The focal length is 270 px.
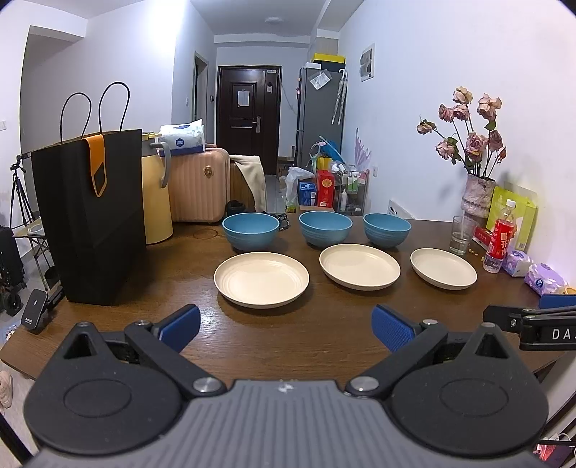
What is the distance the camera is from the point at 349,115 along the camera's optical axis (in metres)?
2.907

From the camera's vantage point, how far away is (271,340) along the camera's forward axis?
1.414 feet

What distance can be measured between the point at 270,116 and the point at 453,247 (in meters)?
4.724

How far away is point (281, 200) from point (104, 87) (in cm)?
284.9

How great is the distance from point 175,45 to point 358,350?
10.505 feet

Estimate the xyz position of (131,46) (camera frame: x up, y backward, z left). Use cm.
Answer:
(220.5, -207.8, 178.5)

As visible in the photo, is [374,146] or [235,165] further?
[374,146]

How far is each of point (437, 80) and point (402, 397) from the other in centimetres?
164.7

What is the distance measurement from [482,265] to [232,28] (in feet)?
15.998

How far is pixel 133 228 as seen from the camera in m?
0.575

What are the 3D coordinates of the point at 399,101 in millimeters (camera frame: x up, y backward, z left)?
(997, -1631, -801)

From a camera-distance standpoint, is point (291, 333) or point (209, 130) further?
point (209, 130)

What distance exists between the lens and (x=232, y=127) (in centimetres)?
479.0

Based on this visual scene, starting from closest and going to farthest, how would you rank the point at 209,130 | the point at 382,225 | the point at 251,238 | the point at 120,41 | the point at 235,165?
the point at 251,238, the point at 382,225, the point at 235,165, the point at 120,41, the point at 209,130

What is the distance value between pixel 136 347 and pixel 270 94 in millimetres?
5285

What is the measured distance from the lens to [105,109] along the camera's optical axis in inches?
92.72

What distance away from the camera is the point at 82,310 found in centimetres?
42.8

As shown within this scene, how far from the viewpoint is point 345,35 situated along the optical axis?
2.736m

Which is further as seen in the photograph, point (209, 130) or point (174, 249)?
point (209, 130)

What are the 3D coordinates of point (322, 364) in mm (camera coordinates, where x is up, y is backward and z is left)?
(-193, -386, -53)

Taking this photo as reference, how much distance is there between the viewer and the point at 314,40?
3316 mm

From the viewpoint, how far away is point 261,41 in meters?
3.869

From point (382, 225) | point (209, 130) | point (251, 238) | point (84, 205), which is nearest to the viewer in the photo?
point (84, 205)
